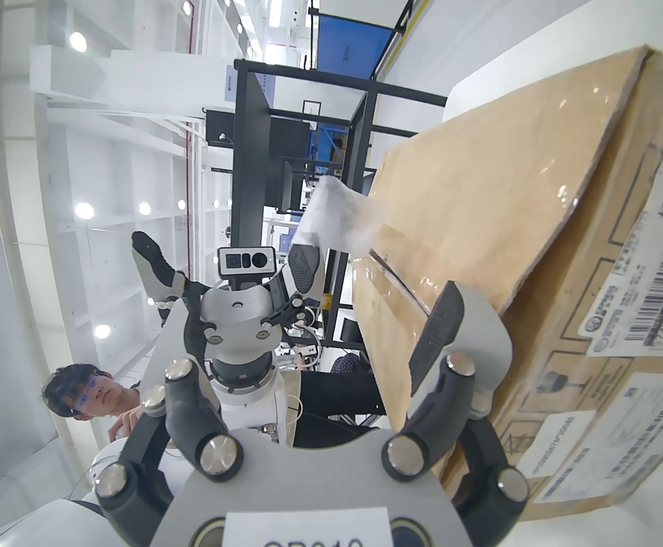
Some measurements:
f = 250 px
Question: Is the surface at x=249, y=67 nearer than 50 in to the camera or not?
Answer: yes

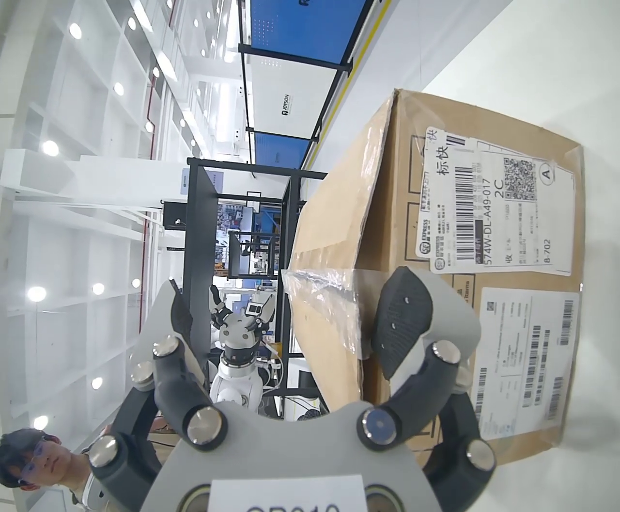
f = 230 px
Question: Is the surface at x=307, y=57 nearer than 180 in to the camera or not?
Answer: yes

